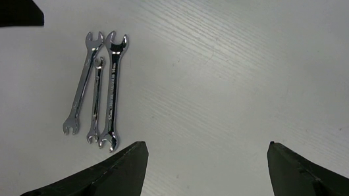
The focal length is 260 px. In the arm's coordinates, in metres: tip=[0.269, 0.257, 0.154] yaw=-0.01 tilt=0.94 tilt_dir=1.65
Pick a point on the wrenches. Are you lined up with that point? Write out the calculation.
Wrenches: pixel (112, 86)
Spot straight below the gripper: (224, 140)
Error right in the picture ~ -0.136 m
Error up in the picture ~ 0.066 m
Picture right, in the arm's axes = (cos(yaw), sin(yaw)) = (cos(-0.01), sin(-0.01)) = (1.000, -0.010)
Picture up, in the arm's axes = (-sin(yaw), cos(yaw)) = (0.010, 1.000)
Move = error right * picture right + error up * picture up = -0.136 * (1.000, -0.010) + 0.066 * (0.010, 1.000) = (-0.135, 0.067) m
Target = tip + move = (0.269, 0.257) + (-0.135, 0.067) = (0.134, 0.324) m
Distance to move = sqrt((-0.135)**2 + 0.067**2) = 0.151 m
Lined up (within 0.02 m)? 0.151 >= 0.02, so no
